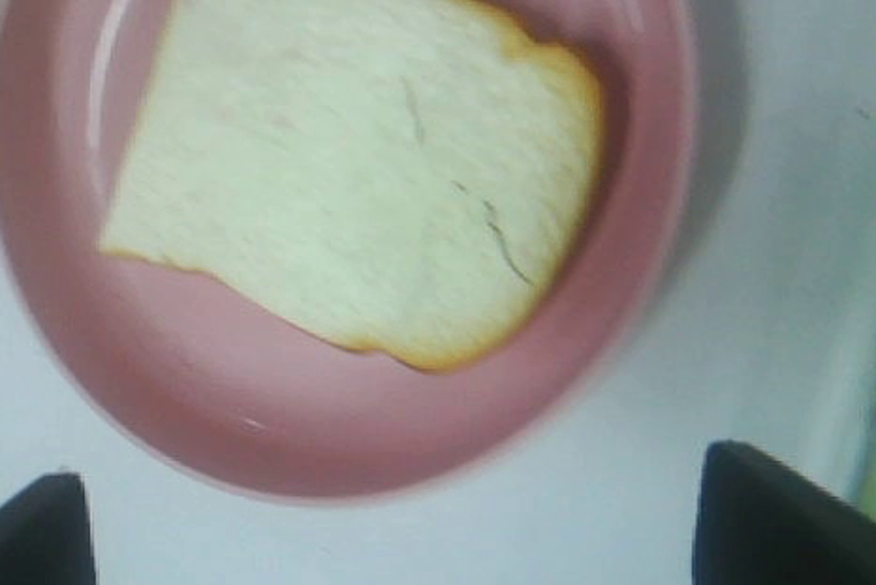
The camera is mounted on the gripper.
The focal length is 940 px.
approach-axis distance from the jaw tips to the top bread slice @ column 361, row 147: 14 centimetres
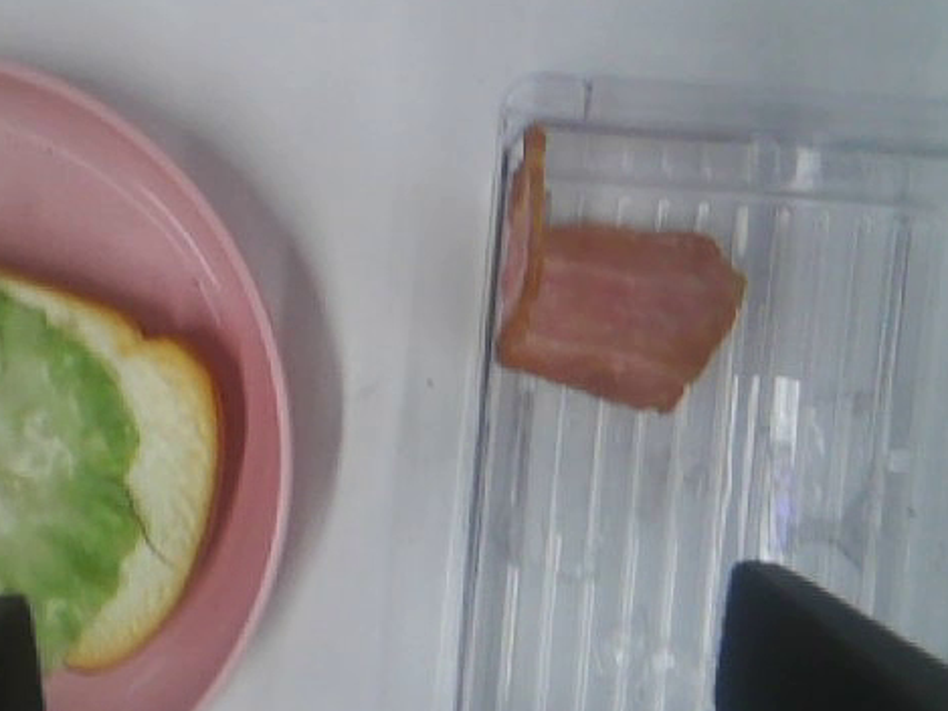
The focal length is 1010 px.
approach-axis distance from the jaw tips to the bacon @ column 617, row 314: 17 centimetres
